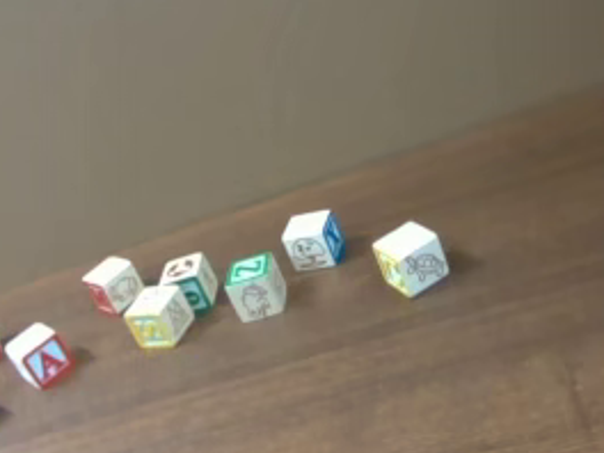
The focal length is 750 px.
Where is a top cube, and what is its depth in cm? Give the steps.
Position in the image: (312, 234)
Edge pixels: (283, 247), (342, 235)
Apparent size = √((342 − 283)² + (247 − 235)²) = 60 px
True size ≈ 4.0 cm
Distance from the camera = focal length × true size ÷ apparent size = 750 × 4.0 ÷ 60 = 50.0 cm
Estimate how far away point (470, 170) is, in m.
0.56
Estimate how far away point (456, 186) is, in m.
0.54
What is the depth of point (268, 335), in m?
0.46
